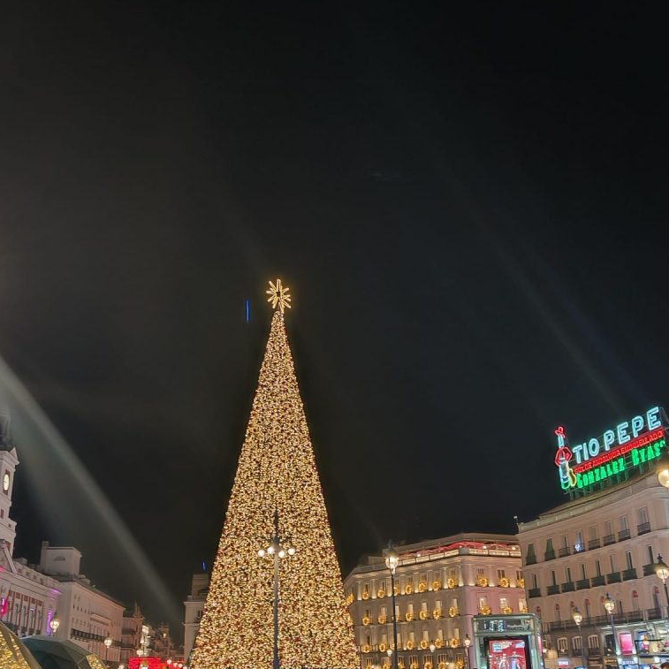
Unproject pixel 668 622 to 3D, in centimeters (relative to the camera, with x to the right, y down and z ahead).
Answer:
(2225, 1923, 5014)

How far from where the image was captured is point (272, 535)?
28.7 m

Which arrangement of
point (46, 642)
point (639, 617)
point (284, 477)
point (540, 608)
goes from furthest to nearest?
point (540, 608) → point (639, 617) → point (284, 477) → point (46, 642)

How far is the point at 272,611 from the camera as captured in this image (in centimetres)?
2902

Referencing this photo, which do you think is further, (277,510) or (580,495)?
(580,495)

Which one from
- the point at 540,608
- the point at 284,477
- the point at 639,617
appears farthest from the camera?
the point at 540,608

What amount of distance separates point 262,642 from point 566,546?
4413 cm

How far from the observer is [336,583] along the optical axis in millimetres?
30212

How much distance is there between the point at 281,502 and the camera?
3035 centimetres

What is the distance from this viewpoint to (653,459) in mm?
57478

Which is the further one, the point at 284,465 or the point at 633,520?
the point at 633,520

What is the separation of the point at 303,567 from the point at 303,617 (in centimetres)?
186

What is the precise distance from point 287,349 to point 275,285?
3813 mm

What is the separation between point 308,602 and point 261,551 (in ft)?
13.4

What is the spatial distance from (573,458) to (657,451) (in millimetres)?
11813

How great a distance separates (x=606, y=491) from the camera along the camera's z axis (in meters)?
61.0

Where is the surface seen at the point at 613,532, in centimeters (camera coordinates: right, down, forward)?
(2201, 1564, 5944)

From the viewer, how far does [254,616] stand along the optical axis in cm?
2922

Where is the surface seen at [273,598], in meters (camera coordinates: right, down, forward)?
(-2.26, 9.79, 27.73)

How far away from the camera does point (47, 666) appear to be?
2459 cm

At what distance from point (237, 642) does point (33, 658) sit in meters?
12.6

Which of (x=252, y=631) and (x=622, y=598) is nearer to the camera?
(x=252, y=631)

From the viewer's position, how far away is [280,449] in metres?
31.4
